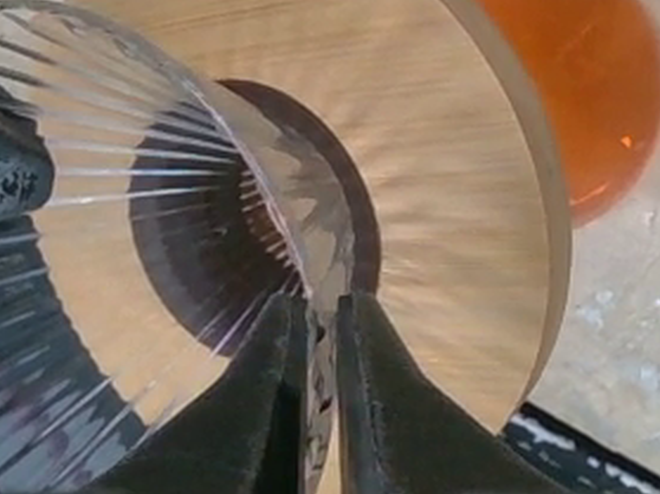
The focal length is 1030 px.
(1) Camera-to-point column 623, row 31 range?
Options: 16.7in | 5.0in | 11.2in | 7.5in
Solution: 11.2in
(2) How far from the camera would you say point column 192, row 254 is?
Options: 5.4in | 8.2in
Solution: 8.2in
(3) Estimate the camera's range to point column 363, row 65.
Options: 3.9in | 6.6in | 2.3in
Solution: 6.6in
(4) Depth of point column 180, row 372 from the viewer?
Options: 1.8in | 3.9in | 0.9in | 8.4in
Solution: 8.4in
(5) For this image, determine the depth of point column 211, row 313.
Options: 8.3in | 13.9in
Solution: 8.3in
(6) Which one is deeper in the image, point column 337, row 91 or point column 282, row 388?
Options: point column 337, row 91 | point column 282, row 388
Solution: point column 337, row 91
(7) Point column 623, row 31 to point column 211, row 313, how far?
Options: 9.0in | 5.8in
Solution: 5.8in
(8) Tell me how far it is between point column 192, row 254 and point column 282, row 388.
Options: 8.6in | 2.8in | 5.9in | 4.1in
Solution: 4.1in
